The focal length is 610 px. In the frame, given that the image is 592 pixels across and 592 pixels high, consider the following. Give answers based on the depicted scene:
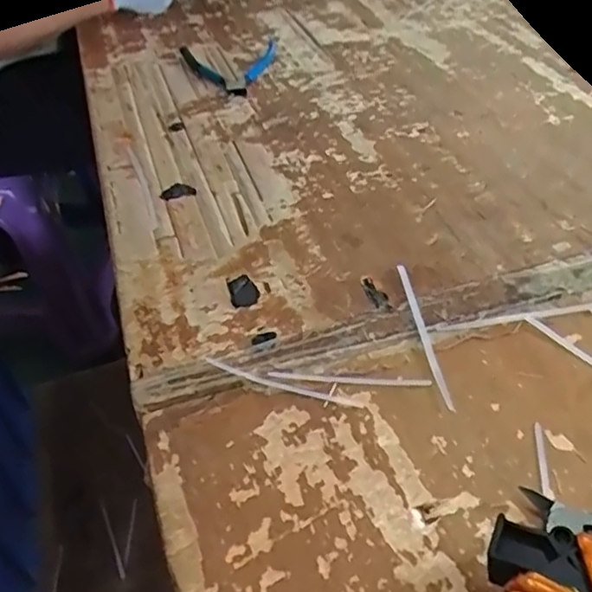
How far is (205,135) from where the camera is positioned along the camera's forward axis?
2.229ft

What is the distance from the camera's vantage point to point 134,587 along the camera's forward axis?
91.2 centimetres

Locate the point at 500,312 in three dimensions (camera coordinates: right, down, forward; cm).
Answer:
(15.6, 1.2, 46.6)

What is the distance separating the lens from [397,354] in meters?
0.442

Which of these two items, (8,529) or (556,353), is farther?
(8,529)

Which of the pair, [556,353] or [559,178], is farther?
[559,178]

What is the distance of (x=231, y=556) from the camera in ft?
1.133

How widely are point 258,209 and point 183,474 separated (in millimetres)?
271

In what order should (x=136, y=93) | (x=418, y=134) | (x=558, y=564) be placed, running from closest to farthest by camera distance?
(x=558, y=564)
(x=418, y=134)
(x=136, y=93)

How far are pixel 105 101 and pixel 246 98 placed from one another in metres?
0.178

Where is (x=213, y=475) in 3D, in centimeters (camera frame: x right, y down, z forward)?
(-5.2, 11.2, 38.1)

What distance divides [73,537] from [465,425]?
783 mm

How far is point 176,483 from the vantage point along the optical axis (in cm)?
37.9

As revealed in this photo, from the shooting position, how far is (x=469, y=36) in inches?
33.06

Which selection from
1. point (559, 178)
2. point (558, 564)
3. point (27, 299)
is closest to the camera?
point (558, 564)

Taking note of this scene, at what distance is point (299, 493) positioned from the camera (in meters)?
0.371

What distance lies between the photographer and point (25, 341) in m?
1.388

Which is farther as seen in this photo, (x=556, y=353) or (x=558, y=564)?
(x=556, y=353)

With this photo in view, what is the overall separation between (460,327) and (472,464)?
4.45 inches

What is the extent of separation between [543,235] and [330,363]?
0.750ft

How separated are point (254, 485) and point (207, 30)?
74.0 centimetres

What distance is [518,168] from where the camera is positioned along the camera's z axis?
60.0cm

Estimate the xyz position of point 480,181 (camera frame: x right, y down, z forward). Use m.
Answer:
(0.177, -0.110, 0.585)
